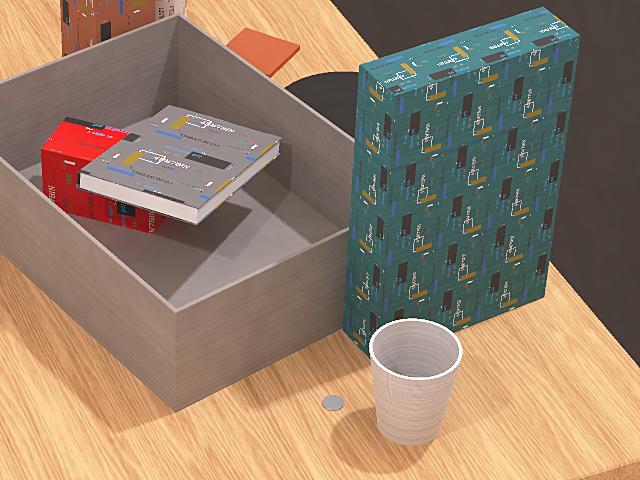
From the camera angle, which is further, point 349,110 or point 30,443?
point 349,110

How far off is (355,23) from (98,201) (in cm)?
120.7

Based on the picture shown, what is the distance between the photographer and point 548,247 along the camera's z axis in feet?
6.724

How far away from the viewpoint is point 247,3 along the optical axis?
8.213 ft

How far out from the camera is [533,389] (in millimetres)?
1983

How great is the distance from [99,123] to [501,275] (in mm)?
494

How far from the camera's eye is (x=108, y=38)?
7.285 ft

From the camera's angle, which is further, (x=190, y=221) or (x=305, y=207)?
(x=305, y=207)

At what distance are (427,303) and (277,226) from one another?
0.232 m

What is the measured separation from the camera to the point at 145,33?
2.234 m

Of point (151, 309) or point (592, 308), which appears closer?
point (151, 309)

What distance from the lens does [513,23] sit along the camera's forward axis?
191.2 cm

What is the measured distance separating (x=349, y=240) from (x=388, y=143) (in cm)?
15.1

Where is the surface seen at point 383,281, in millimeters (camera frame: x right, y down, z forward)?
(58, 38, 1941)

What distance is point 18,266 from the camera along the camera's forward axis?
209.0 centimetres

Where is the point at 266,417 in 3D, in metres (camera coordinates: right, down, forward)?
(-0.049, 0.163, 1.937)

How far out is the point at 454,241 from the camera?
6.449ft
